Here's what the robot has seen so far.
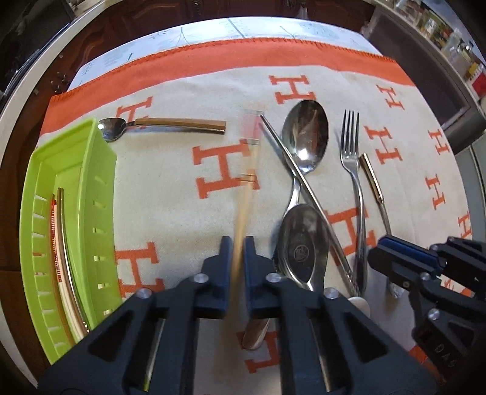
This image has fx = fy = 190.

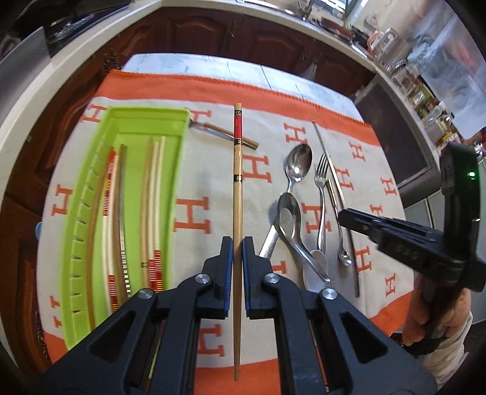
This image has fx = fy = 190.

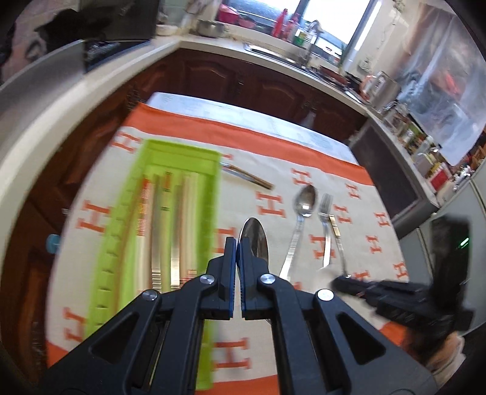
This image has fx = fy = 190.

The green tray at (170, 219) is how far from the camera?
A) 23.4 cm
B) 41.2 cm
A) 23.4 cm
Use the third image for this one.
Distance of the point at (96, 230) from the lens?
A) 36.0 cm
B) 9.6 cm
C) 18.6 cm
C) 18.6 cm
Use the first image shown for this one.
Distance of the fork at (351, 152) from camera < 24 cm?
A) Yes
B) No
A) Yes
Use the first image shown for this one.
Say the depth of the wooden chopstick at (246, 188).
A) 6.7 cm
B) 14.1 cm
B) 14.1 cm
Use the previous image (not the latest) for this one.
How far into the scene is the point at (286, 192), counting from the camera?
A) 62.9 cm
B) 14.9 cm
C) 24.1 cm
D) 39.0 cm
C) 24.1 cm
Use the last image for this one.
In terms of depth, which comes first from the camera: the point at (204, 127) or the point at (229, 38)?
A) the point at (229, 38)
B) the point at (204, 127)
B) the point at (204, 127)
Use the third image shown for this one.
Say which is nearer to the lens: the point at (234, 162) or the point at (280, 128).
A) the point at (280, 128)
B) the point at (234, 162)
B) the point at (234, 162)
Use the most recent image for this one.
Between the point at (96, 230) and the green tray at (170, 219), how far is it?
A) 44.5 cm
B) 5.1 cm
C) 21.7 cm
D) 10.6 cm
D) 10.6 cm
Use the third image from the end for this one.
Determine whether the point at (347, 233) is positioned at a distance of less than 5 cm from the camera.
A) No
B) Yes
A) No
